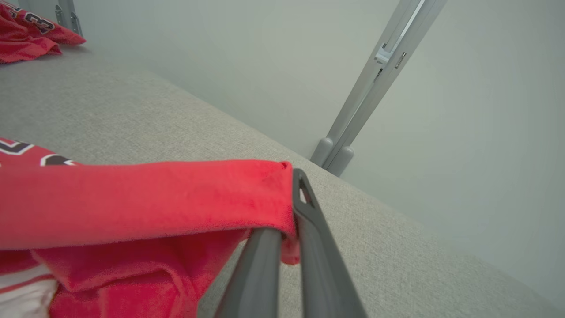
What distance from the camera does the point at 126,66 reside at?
0.33 m

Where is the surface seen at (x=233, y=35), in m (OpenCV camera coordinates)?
(-0.111, -0.282, 0.494)

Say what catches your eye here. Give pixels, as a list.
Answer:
- red cloth (176, 194)

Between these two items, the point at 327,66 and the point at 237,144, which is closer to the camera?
the point at 237,144

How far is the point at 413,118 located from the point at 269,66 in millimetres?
344

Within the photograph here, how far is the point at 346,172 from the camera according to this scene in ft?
1.96

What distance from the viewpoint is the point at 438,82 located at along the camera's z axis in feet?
1.36

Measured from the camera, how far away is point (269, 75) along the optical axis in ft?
1.71

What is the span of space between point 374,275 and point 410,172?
0.41 meters

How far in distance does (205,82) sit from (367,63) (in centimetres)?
41.7

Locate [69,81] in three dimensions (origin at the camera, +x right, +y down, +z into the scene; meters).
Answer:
(-0.266, -0.096, 0.258)

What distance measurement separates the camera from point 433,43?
0.39 metres

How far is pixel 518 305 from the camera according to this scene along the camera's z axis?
238 millimetres

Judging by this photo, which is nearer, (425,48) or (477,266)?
(477,266)

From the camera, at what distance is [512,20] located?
0.32 m

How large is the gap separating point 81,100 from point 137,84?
76 millimetres

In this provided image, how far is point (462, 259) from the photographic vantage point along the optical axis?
0.872 ft

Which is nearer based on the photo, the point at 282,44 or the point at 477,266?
the point at 477,266
